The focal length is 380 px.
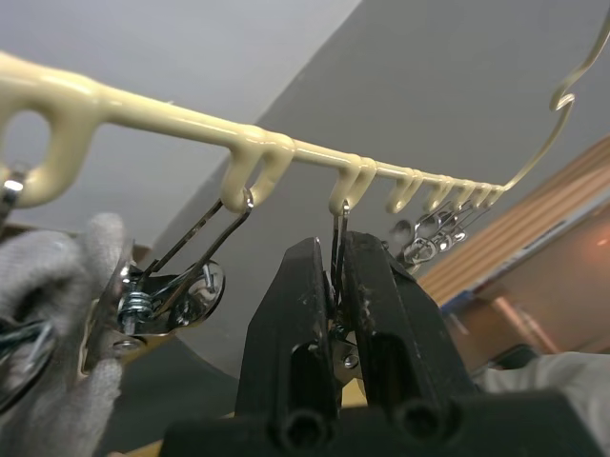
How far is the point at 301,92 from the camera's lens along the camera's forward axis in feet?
2.97

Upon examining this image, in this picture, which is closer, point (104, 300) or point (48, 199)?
point (48, 199)

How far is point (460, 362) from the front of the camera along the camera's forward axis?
63mm

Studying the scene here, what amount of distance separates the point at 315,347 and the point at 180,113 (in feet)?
0.16

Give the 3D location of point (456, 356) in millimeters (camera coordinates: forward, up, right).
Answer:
(63, -22, 25)

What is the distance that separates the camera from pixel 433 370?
0.06 meters

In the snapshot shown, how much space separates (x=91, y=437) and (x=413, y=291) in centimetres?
9.1

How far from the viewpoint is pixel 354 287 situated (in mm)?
77

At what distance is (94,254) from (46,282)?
0.01 metres

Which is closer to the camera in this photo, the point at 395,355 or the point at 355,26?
the point at 395,355

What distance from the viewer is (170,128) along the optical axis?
67 millimetres

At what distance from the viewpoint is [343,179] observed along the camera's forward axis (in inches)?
4.08

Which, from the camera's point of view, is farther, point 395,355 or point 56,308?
point 56,308

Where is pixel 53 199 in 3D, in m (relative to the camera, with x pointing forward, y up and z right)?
(0.071, 0.005, -0.048)

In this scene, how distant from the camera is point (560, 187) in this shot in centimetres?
39.5

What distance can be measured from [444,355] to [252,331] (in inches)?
1.35

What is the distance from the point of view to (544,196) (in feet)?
1.32

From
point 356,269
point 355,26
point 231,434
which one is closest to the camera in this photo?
point 231,434

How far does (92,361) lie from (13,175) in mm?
56

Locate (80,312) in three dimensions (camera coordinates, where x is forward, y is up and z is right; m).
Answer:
(0.094, -0.022, -0.057)

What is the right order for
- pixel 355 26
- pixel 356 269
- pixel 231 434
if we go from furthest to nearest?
pixel 355 26
pixel 356 269
pixel 231 434

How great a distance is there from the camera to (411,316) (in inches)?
2.70
